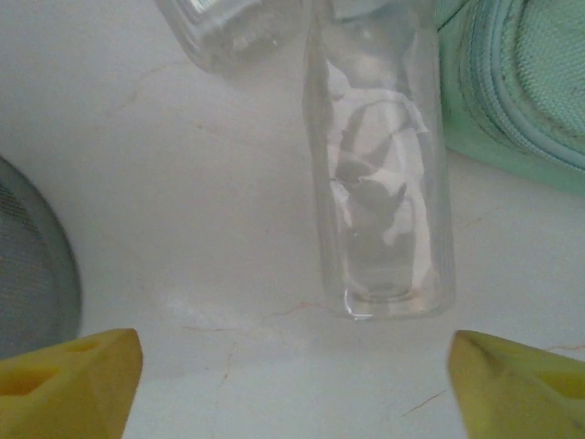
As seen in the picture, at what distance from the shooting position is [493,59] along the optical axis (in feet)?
0.370

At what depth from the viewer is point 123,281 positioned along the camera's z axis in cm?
23.6

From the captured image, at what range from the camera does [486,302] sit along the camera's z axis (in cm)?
21.8

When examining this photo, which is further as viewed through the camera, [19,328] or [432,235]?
[19,328]

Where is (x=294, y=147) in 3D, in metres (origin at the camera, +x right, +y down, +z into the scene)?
(0.002, -0.042, 0.210)

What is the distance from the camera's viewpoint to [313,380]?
0.778ft

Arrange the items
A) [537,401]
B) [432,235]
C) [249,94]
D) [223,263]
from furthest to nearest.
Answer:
[223,263], [249,94], [432,235], [537,401]

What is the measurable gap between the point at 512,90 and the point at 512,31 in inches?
0.69

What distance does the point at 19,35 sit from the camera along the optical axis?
21.1 cm

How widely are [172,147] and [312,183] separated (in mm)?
87

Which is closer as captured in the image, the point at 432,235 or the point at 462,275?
the point at 432,235

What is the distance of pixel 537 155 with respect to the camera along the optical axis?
123 millimetres

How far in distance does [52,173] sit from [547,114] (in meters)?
0.259

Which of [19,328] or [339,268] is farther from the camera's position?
[19,328]

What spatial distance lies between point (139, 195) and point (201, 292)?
73 mm

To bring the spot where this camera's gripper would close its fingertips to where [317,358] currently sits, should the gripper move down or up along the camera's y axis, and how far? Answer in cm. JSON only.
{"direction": "down", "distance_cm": 5.7}

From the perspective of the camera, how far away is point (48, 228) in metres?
0.224

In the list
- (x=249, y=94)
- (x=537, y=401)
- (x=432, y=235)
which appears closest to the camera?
(x=537, y=401)

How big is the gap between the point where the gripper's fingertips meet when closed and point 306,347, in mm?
148

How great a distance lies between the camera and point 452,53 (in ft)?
0.443

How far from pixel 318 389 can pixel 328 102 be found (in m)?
0.185

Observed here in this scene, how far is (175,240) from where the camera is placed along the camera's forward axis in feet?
0.747

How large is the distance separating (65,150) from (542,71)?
246mm

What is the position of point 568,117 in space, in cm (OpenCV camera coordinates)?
(8.7, -3.2, 11.2)

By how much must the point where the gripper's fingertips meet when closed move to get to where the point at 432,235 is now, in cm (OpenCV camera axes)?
(5.7, -2.7, 5.4)

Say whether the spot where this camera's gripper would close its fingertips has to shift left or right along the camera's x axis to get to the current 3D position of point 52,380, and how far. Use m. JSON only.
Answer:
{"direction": "left", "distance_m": 0.046}

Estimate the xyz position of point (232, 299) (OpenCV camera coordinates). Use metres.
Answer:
(-0.037, 0.052, 0.232)
